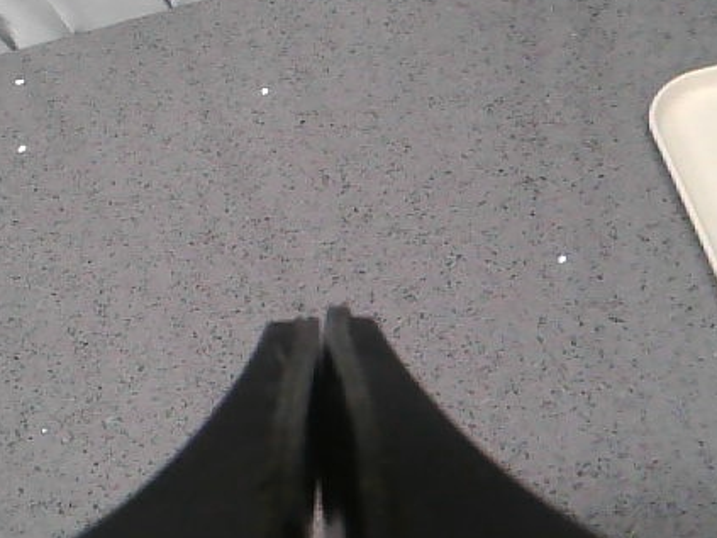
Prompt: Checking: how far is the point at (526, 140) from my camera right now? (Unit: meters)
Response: 0.488 meters

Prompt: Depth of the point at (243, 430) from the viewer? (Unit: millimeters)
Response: 85 millimeters

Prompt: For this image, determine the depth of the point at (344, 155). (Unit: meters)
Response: 0.517 meters

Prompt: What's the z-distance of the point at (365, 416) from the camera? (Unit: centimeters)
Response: 8.9 centimeters

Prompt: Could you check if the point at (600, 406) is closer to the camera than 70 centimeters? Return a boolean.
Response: True

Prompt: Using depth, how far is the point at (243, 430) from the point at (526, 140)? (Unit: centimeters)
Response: 42.8 centimeters

